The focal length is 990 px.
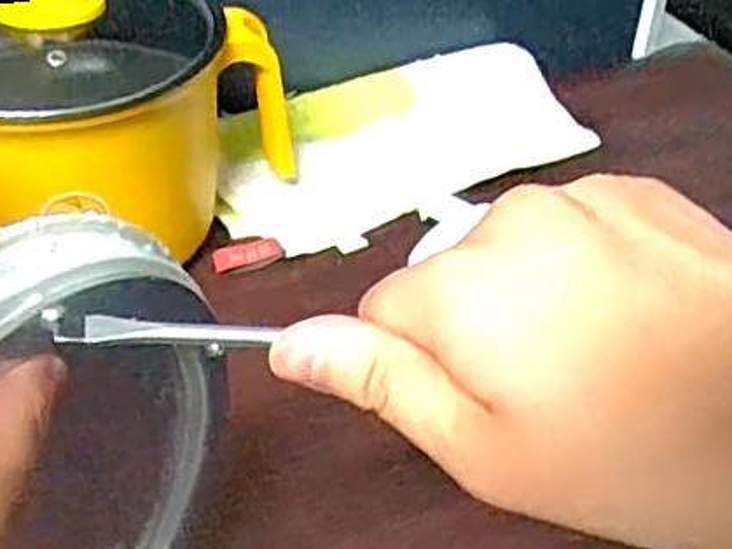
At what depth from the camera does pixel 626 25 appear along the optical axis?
771 millimetres

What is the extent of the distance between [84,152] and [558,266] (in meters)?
0.331

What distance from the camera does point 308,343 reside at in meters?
0.217

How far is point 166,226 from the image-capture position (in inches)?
20.59

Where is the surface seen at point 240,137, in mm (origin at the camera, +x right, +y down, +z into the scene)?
(-80, -87, 625)

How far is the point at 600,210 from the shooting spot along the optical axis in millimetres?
215

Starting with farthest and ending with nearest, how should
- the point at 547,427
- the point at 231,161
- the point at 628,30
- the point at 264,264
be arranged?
1. the point at 628,30
2. the point at 231,161
3. the point at 264,264
4. the point at 547,427

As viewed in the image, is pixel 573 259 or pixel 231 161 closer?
pixel 573 259

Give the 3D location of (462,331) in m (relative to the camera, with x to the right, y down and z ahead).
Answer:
(0.020, 0.012, 0.202)

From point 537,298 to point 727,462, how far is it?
0.153ft

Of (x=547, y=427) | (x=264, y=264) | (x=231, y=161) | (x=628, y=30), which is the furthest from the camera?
(x=628, y=30)

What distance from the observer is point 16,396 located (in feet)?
0.658

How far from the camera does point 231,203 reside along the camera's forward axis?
1.922 ft

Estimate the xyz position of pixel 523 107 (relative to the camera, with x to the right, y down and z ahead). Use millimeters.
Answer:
(109, -116, 685)

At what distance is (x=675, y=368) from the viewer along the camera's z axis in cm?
18.7

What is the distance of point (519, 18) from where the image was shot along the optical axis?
82.8 cm

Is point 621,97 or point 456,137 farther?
point 621,97

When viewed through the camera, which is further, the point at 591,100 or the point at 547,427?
the point at 591,100

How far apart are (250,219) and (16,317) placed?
36.4 centimetres

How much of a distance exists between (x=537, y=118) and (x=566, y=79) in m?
0.151

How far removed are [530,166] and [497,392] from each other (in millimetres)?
483

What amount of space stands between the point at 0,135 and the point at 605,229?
0.339 meters

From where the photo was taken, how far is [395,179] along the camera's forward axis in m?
0.628
